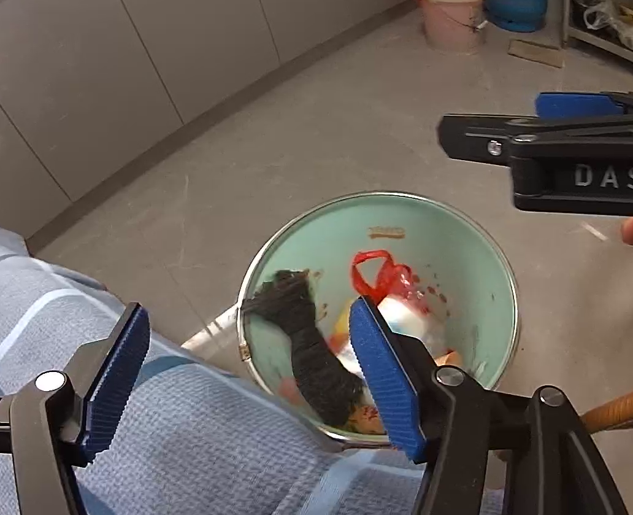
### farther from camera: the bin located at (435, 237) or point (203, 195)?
point (203, 195)

